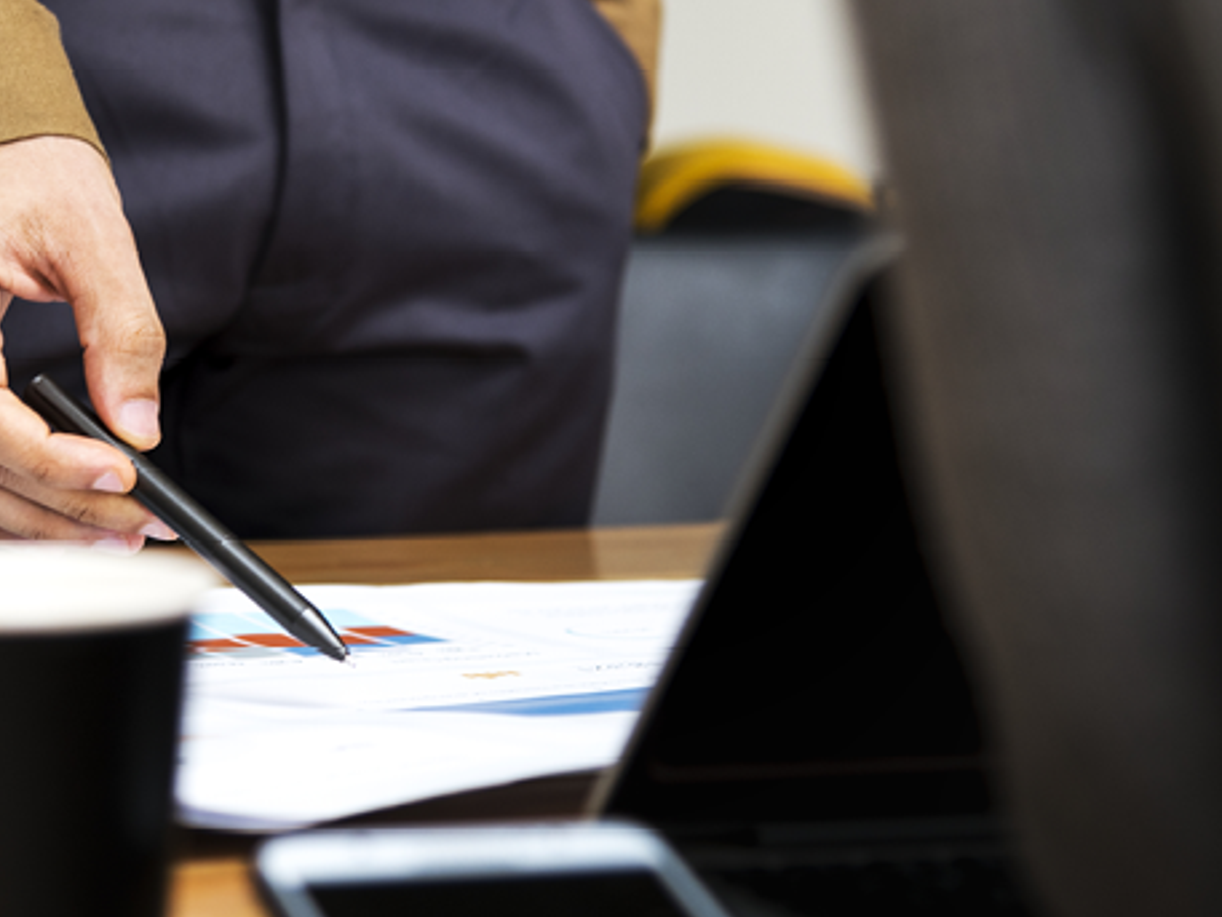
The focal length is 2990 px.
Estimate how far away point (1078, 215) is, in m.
0.506
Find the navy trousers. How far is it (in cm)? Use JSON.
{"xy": [258, 207], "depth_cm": 121.8}
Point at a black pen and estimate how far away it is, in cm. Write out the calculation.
Pixel: (196, 525)
Endpoints: (30, 380), (346, 659)
Size in pixels = √((346 - 30)² + (659 - 380)²) = 422 px
Physical size ≈ 12.3 cm
Distance = focal length · physical size / size in pixels = 2990 · 12.3 / 422 = 87.1 cm
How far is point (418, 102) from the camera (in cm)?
125.2
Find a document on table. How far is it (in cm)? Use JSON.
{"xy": [241, 688], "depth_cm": 82.1}
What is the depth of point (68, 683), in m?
0.564
